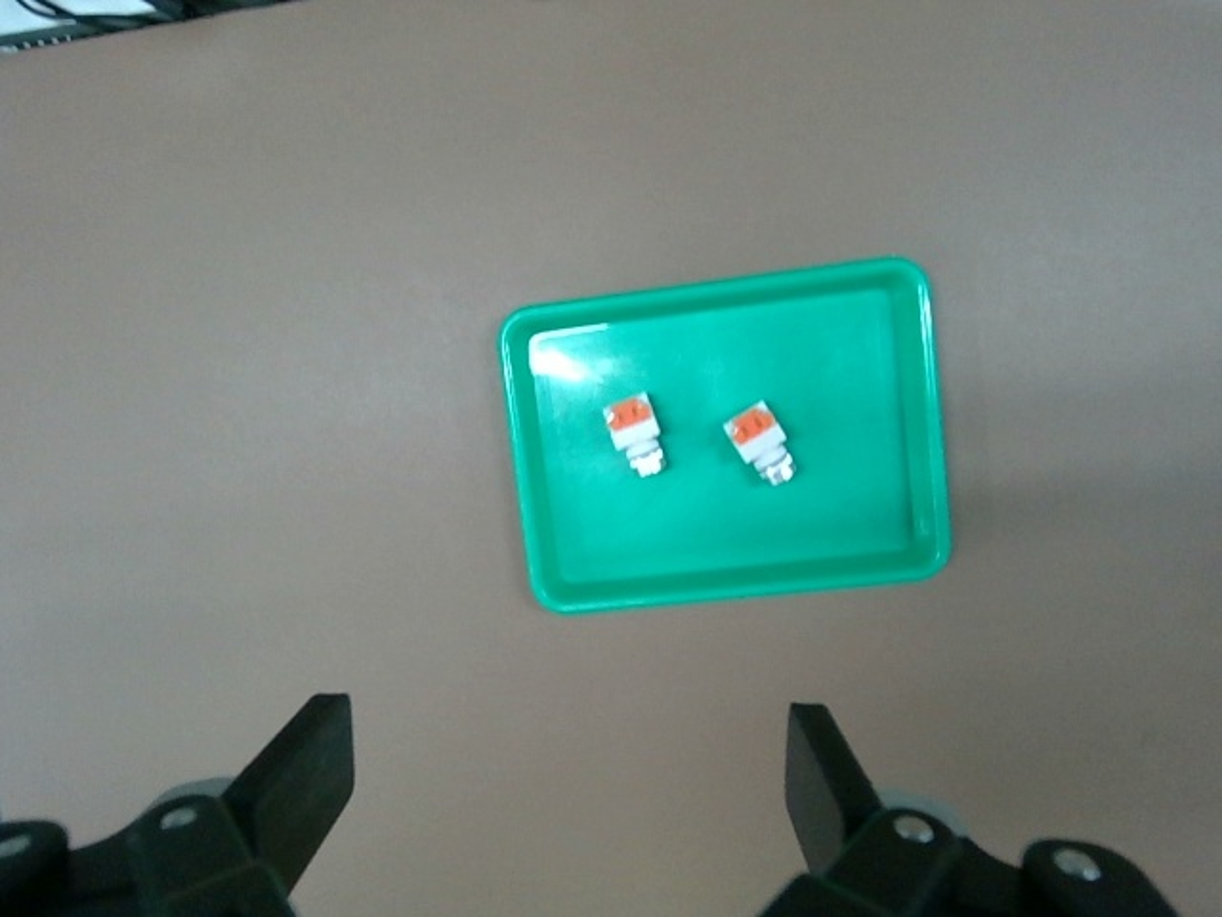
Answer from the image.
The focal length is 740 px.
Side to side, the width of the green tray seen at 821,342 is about 33.4 cm.
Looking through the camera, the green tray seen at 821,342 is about 59.5 cm away.
